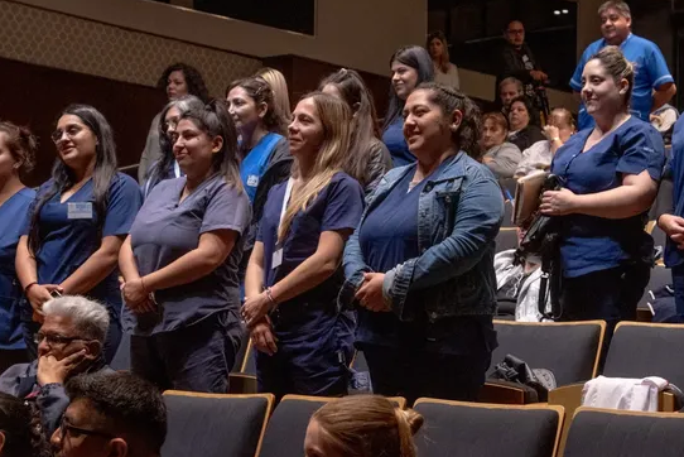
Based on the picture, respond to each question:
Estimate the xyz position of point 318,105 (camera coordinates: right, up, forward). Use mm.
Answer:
(-62, 327, 3681)

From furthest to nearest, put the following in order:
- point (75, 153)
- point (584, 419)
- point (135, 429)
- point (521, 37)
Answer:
point (521, 37) → point (75, 153) → point (584, 419) → point (135, 429)

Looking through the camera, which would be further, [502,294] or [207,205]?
[502,294]

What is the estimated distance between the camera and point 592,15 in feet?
34.9

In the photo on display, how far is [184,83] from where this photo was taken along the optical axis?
18.2ft

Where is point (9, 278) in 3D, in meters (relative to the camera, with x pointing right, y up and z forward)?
(-1.00, -0.15, 4.17)

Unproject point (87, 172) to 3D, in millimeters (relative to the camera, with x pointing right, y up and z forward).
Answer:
(-764, 169, 4179)

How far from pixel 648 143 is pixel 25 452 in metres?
1.93

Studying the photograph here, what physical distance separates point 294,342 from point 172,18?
16.1ft

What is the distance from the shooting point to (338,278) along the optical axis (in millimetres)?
3538

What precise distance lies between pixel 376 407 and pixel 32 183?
220 inches

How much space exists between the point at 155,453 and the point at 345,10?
22.7 ft

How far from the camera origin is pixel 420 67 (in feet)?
14.8

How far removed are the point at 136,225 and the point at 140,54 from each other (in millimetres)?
4201

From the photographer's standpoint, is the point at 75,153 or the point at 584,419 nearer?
the point at 584,419

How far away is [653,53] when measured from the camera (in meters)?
5.88

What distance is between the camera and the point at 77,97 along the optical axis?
7520 millimetres

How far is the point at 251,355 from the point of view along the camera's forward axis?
15.0 ft

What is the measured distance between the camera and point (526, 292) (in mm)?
4758

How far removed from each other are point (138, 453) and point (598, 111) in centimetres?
201

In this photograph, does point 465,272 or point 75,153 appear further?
point 75,153

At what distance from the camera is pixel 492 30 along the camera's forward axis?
32.5 feet

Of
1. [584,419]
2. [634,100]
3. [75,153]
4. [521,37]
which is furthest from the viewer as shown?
[521,37]
